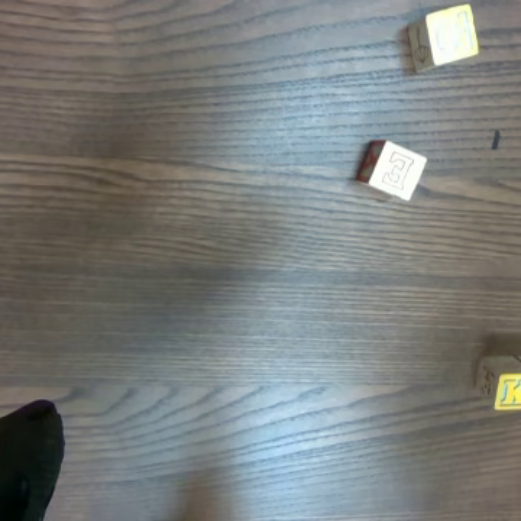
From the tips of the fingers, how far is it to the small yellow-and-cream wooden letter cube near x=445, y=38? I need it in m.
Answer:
around 0.270 m
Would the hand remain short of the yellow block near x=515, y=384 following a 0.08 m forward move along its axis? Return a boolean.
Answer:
true
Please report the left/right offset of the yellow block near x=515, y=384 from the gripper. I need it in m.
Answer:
right by 0.163 m
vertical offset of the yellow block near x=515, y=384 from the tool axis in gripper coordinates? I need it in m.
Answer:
down by 0.166 m
